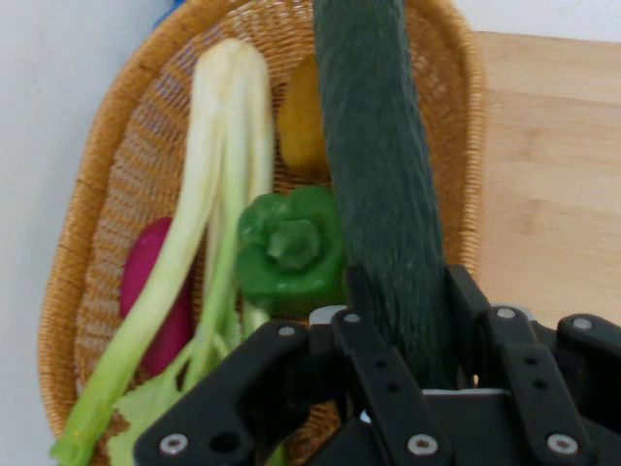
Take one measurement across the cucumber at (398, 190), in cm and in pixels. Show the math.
Physical span ≈ 3.2 cm
Edges: (337, 200), (433, 185)
Span in the image = sqrt((433 - 337)^2 + (200 - 185)^2) = 97 px
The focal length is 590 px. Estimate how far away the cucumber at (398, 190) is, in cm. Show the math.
Distance from the camera = focal length * physical span / span in the image = 590 * 3.2 / 97 = 19.5 cm
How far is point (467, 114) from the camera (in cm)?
31.6
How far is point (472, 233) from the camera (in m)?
0.292
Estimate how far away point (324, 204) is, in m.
0.317
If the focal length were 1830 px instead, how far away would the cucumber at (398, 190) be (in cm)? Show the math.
Distance from the camera = focal length * physical span / span in the image = 1830 * 3.2 / 97 = 60.4 cm
